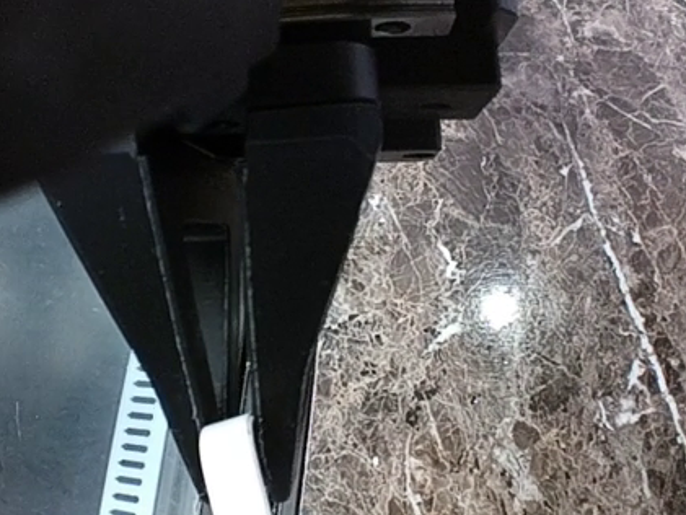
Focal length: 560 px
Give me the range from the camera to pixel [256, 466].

8.7cm

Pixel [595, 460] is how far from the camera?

29.1cm

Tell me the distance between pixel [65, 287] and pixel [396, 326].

24.8cm

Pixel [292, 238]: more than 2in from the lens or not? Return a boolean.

true

